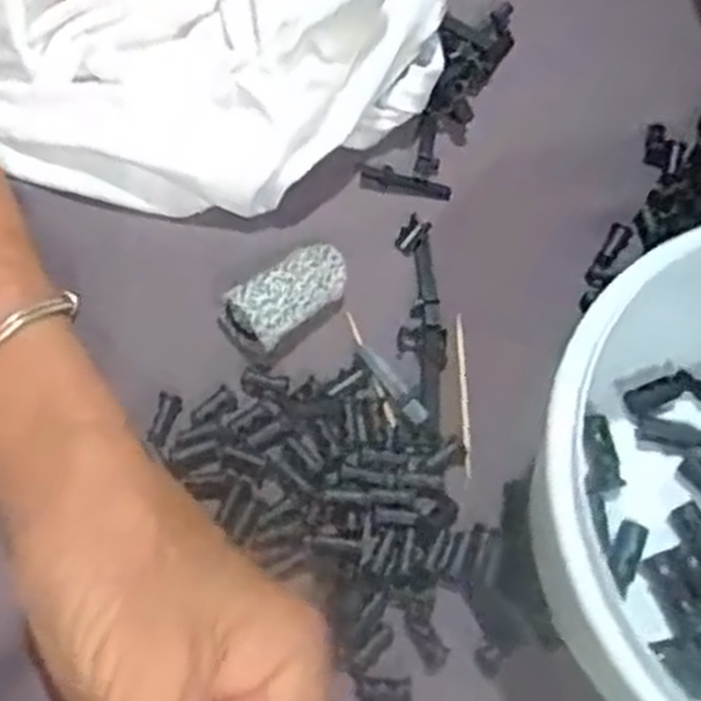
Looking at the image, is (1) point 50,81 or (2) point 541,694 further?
(1) point 50,81

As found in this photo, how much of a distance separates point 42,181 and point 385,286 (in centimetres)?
13.8

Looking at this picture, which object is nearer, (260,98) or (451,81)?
(260,98)

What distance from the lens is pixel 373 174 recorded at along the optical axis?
0.352 metres

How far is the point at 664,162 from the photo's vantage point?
36.2 cm

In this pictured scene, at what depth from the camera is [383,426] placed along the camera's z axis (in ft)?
1.028

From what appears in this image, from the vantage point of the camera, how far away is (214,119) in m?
0.324

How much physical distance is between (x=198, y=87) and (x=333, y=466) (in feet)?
0.479

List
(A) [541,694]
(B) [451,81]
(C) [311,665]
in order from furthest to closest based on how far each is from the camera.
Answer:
(B) [451,81] → (A) [541,694] → (C) [311,665]

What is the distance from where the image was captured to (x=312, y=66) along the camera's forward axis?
0.319 meters

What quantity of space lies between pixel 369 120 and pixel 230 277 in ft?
0.272

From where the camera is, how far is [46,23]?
0.341 meters

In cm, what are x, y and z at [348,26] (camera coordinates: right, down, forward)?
(-0.1, -11.7, 32.1)

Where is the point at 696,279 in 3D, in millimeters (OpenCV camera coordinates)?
(105, -22, 284)

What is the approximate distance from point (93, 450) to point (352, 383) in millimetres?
105

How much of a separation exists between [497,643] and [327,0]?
22.1 cm

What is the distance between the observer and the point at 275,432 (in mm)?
311

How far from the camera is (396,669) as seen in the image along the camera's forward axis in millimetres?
290

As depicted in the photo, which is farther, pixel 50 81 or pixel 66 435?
pixel 50 81

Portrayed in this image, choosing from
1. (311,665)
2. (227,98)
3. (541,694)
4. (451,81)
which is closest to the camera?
(311,665)

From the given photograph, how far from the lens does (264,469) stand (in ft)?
1.007

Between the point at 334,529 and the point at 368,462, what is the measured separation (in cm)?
2.5

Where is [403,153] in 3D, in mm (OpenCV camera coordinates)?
(21, -79, 362)
